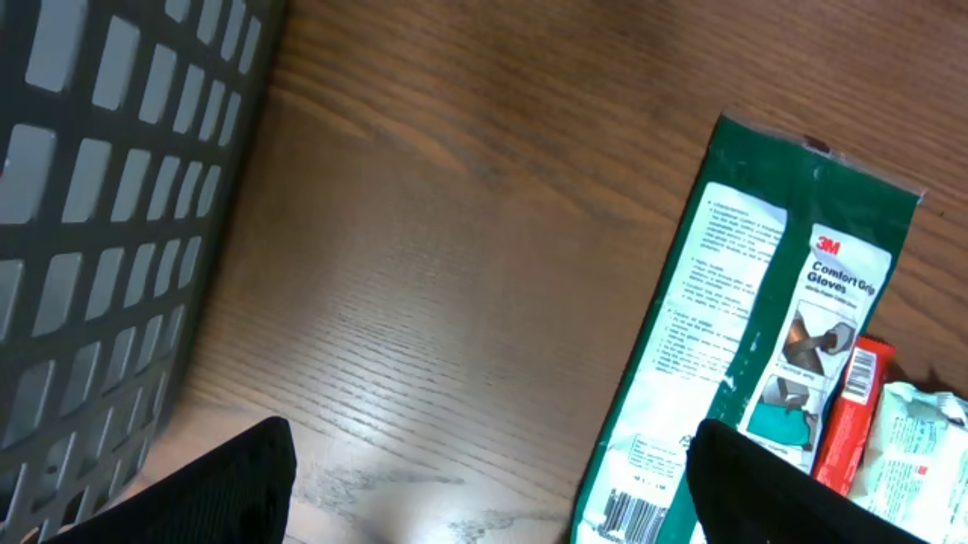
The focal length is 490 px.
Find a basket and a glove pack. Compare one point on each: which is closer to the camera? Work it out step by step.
Basket: at (105, 197), depth ≈ 15.8 cm
Glove pack: at (772, 316), depth ≈ 29.0 cm
Compare the depths: 15.8 < 29.0
Closer to the camera: basket
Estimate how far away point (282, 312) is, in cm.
29.5
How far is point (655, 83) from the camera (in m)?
0.291
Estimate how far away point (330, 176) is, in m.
0.288
